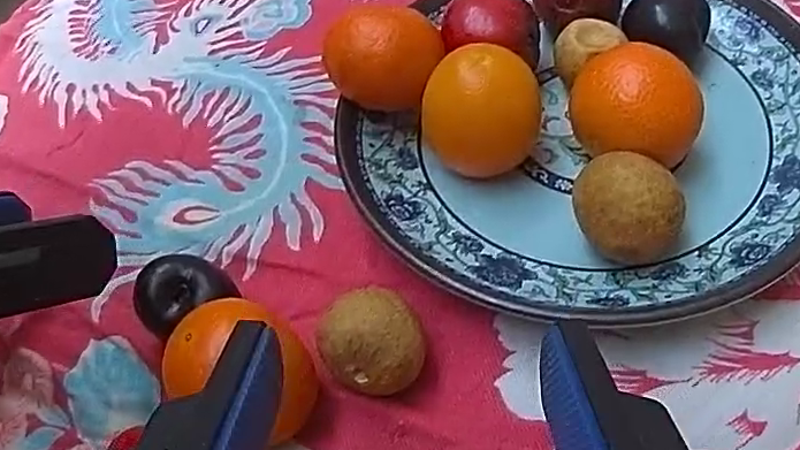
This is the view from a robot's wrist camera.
Query: If you measured from the camera, would the blue-patterned plate or the tan fruit near (627, 205) be closer? Format: JSON
Result: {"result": "tan fruit"}
Query: Is the tan fruit near (627, 205) small enough across to fit a 0.96 cm opening? Format: JSON
Result: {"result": false}
Query: How wide is the orange near (480, 106), for grasping purposes, in cm? A rough figure will do. Format: JSON
Result: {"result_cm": 3}
Query: distance from camera to the red apple near (500, 17), in cm? A rough figure will do. Format: JSON
Result: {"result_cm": 20}
Query: Camera-to-orange near (480, 106) range, in cm? A rough figure will do. Format: JSON
Result: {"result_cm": 17}
